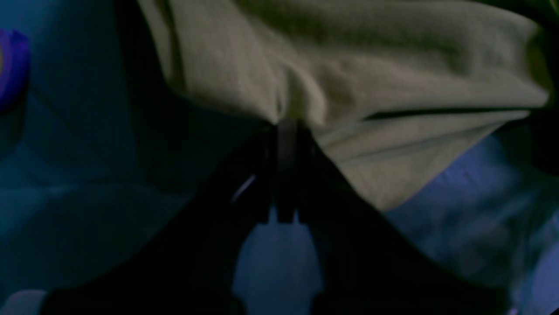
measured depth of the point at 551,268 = 19.4 centimeters.
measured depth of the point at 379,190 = 15.5 centimeters.
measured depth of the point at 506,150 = 18.3 centimeters.
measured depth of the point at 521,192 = 18.6 centimeters.
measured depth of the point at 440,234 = 17.5 centimeters.
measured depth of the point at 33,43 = 12.8 centimeters.
